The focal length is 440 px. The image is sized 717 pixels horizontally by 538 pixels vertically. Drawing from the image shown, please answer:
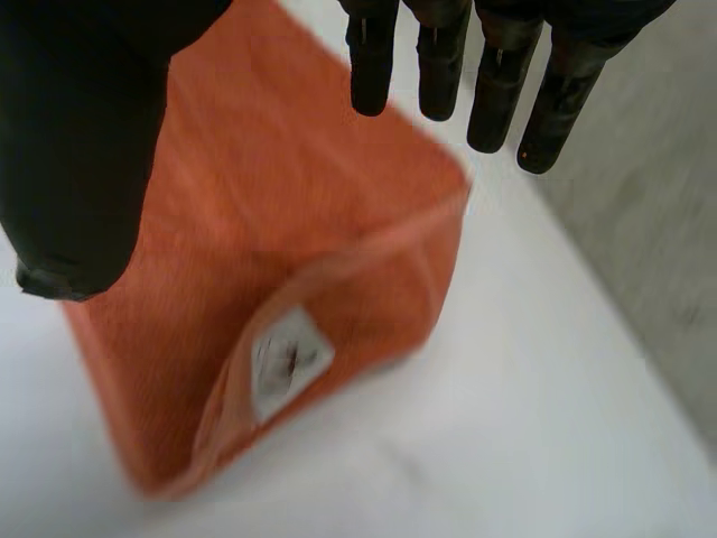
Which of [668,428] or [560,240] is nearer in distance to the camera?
[668,428]

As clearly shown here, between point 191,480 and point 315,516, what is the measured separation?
0.062 m

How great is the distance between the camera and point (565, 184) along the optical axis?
68.5 centimetres

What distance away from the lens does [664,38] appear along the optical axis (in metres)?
0.592

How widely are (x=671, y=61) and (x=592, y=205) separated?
209 mm

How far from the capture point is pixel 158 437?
182mm

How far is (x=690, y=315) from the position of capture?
0.564 m

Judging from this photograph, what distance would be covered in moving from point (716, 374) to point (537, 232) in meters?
0.277

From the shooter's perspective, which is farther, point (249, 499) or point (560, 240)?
point (560, 240)

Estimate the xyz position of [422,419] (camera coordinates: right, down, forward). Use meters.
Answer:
(0.043, 0.098, 0.281)

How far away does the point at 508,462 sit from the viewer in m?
0.307

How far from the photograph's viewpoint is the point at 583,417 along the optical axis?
0.404 meters

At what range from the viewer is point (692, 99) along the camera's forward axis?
568 millimetres

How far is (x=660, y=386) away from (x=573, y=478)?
0.339 meters

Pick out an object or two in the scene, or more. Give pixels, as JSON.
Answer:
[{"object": "white label", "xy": [288, 361]}]

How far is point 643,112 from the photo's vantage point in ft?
1.996

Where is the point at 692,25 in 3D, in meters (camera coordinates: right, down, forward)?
(0.440, -0.313, 0.570)

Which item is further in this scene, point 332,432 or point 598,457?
point 598,457
